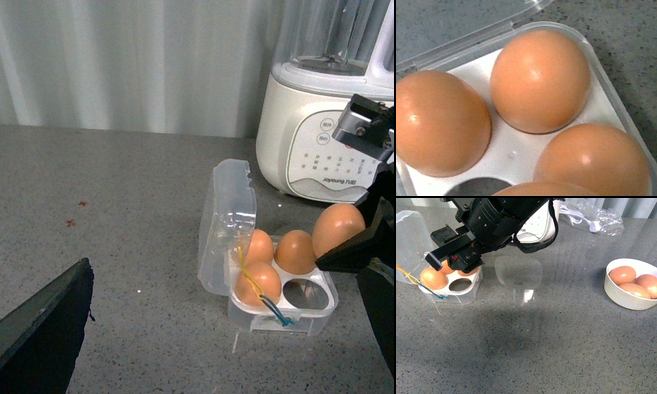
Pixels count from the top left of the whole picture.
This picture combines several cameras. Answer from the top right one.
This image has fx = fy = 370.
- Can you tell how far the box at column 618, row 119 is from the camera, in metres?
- Approx. 0.160 m
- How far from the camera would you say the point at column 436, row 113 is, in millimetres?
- Approx. 131 mm
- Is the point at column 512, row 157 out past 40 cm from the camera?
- No
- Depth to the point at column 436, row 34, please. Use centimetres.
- Approx. 21.8 cm
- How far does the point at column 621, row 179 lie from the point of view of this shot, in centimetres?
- Approx. 12.5 cm
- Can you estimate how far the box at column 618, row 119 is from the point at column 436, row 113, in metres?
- Approx. 0.077 m
